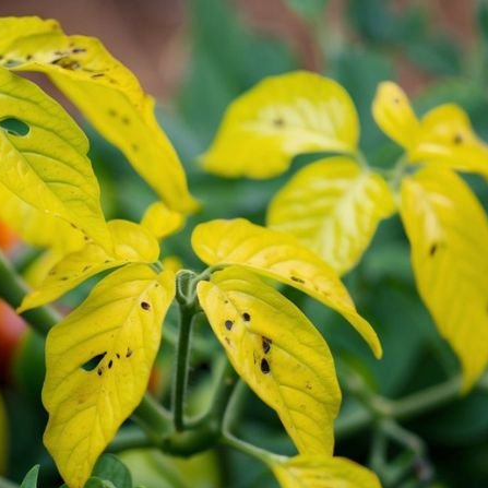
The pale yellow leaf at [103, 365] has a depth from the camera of 18.8 inches.
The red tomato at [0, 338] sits 30.8 inches from the camera.
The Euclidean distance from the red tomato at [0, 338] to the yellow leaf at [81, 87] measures 10.7 inches.
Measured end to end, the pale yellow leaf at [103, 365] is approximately 2.8 inches.
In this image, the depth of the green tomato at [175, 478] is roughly 25.8 inches.
